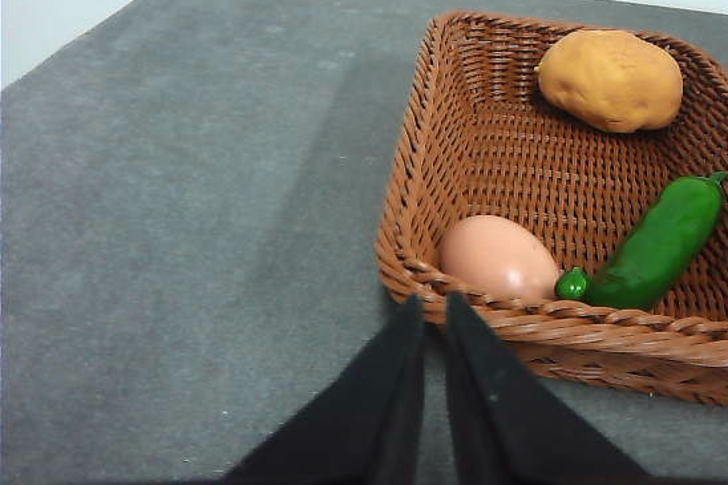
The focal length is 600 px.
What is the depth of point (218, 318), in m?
0.26
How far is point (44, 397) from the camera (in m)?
0.22
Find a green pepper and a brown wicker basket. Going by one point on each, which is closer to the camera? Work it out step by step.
Green pepper: pixel (674, 229), depth ≈ 28.3 cm
Brown wicker basket: pixel (488, 140), depth ≈ 39.0 cm
Compare the depths: 28.3 < 39.0
Closer: green pepper
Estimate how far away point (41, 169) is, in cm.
32.7
